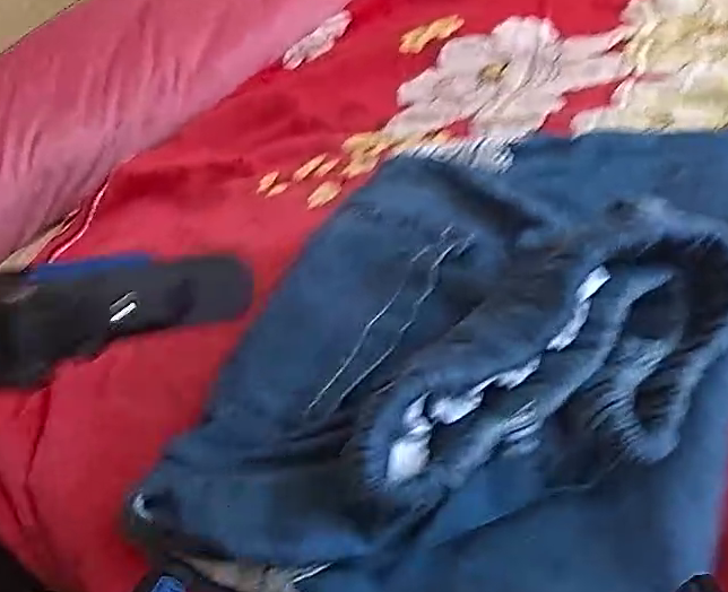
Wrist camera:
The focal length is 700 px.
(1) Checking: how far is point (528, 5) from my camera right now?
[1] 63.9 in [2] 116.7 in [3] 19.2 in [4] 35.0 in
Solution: [3] 19.2 in
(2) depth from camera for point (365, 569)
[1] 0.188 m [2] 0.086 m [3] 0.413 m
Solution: [1] 0.188 m
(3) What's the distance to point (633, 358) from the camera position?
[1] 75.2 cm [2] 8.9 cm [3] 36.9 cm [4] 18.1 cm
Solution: [4] 18.1 cm
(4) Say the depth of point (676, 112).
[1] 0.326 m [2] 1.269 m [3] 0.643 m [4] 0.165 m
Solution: [1] 0.326 m
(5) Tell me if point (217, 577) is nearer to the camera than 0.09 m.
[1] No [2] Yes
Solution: [1] No
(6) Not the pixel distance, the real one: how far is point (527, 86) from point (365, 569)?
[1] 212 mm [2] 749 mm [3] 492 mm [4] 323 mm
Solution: [4] 323 mm
